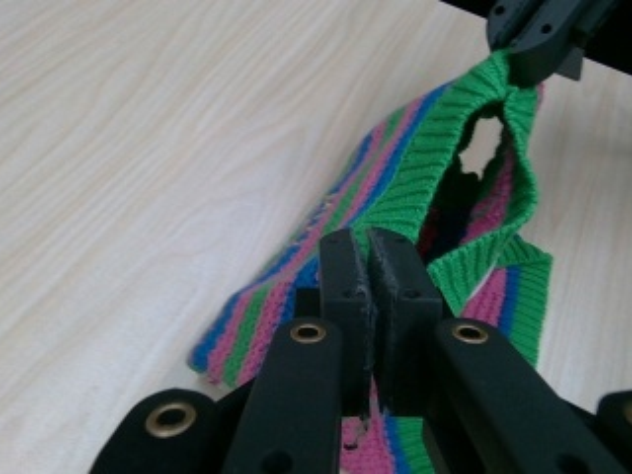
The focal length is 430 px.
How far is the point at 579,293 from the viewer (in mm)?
239

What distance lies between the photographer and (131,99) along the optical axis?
279 millimetres

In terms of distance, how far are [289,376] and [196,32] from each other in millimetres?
327

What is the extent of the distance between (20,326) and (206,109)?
16.4 cm

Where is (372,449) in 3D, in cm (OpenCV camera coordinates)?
(2.4, 9.1, 18.3)

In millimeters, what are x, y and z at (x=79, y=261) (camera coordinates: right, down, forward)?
(-119, 12, 217)

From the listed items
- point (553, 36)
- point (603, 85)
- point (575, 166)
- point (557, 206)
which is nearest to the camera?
point (553, 36)

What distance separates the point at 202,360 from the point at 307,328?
0.141 metres

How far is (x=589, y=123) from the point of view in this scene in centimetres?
31.7

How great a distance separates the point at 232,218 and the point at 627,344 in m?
0.225

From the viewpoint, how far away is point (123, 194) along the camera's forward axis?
240mm

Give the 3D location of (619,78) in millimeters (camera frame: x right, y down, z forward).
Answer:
(254, -133, 352)

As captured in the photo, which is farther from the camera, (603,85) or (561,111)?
(603,85)

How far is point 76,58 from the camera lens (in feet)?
0.964

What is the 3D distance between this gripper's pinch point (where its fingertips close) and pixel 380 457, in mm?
112

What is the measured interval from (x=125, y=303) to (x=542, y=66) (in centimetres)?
20.0

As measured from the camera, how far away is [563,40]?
0.132 metres

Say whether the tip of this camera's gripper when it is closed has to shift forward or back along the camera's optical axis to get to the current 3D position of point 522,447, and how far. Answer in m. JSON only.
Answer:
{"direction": "back", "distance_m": 0.068}

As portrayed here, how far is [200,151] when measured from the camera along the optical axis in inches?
10.35

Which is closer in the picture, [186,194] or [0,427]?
[0,427]

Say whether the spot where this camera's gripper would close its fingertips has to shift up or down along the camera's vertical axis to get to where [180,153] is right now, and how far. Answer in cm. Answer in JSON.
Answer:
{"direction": "up", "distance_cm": 5.8}

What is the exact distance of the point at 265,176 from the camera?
0.848 ft

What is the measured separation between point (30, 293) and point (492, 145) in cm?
28.7

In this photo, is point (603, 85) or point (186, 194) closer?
point (186, 194)

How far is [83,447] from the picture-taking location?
17.6cm

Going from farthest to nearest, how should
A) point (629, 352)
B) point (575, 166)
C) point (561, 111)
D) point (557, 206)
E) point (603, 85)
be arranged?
point (603, 85) → point (561, 111) → point (575, 166) → point (557, 206) → point (629, 352)

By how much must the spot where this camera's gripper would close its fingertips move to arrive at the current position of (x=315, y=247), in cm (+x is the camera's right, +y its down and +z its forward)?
(-1.2, -0.2, 10.8)
